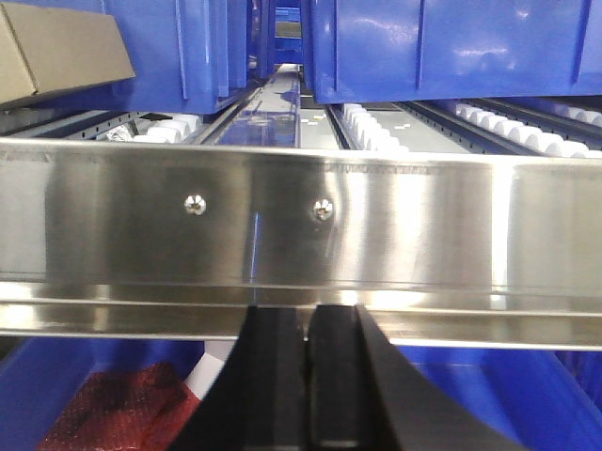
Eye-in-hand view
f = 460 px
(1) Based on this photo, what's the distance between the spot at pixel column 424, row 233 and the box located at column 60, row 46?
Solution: Roughly 271 mm
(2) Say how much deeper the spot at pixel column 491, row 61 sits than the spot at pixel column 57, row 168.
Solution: Roughly 348 mm
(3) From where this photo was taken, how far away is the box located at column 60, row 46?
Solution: Roughly 318 mm
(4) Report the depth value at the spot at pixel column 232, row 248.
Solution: Roughly 219 mm
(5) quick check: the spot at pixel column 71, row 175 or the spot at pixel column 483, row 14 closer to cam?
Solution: The spot at pixel column 71, row 175
